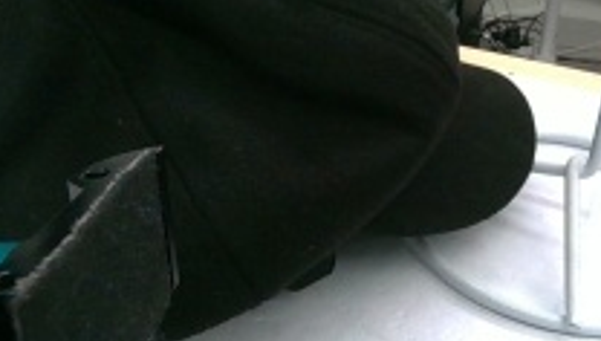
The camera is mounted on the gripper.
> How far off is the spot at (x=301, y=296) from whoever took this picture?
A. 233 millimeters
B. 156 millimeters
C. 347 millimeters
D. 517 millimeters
A.
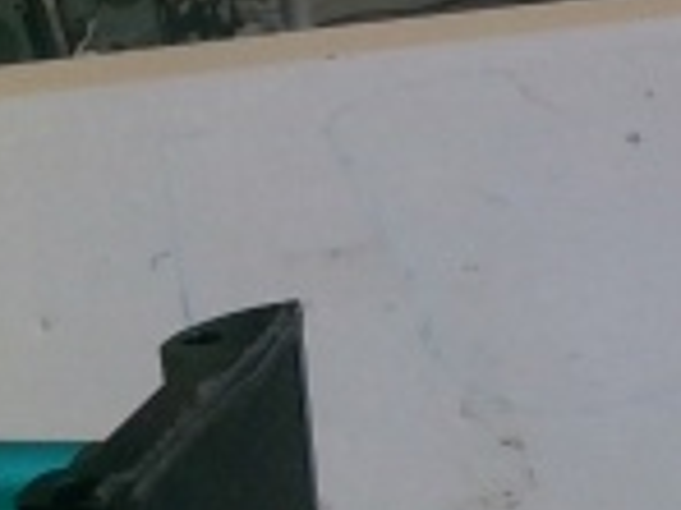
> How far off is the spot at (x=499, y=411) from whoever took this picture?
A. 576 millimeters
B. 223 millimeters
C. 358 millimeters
B.
